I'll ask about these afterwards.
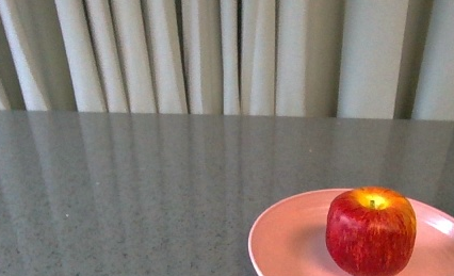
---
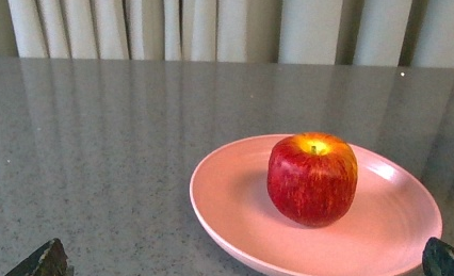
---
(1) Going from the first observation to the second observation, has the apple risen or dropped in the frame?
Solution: risen
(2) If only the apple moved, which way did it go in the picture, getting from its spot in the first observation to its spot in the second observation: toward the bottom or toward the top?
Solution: toward the top
